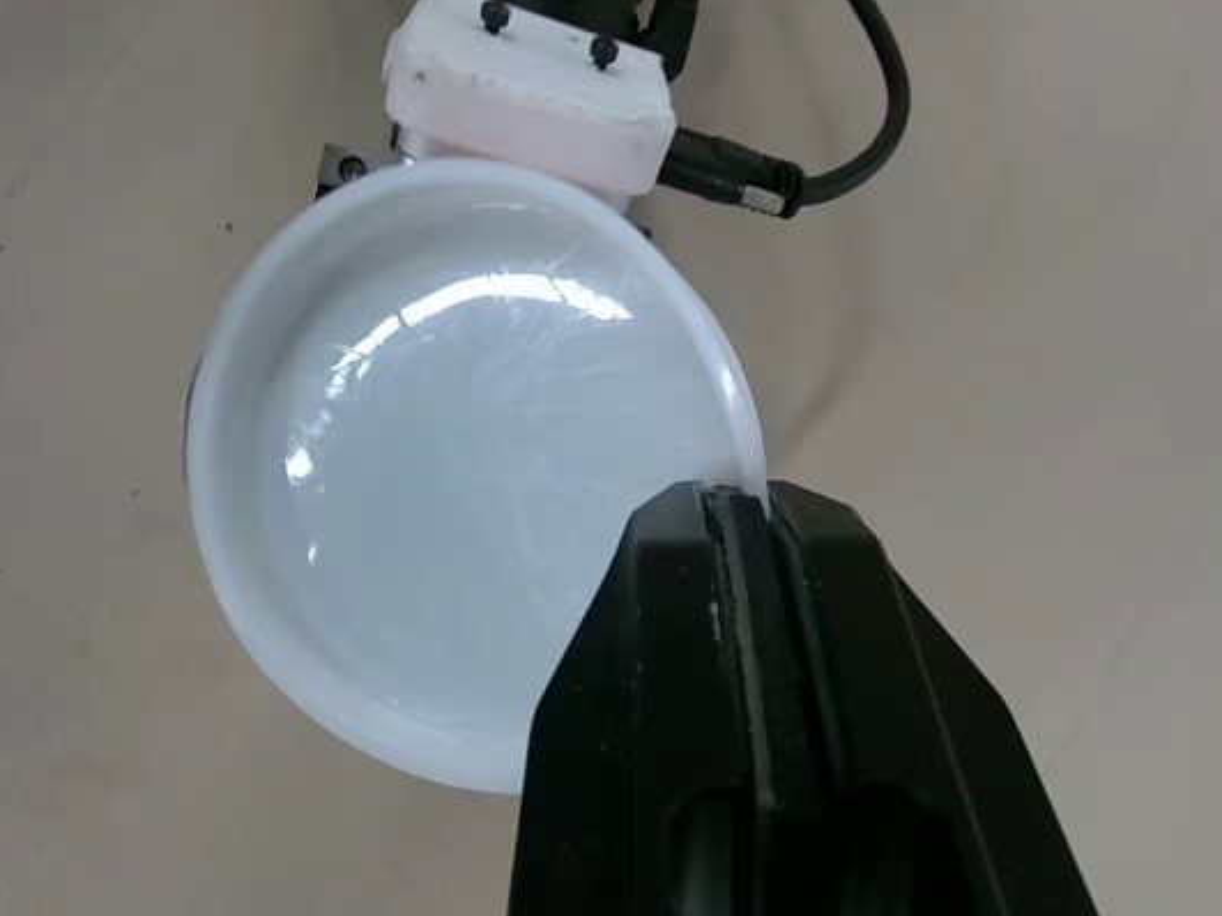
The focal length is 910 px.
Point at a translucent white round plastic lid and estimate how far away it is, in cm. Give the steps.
Location: (459, 371)
Endpoints: (268, 671), (630, 224)
Span in the image = √((630 − 268)² + (671 − 224)²) = 575 px
Real span ≈ 7.0 cm
Distance from the camera = focal length × real span ÷ span in the image = 910 × 7.0 ÷ 575 = 11.1 cm
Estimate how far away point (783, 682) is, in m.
0.066
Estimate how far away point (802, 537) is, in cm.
7.4
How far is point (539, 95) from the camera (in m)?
0.134
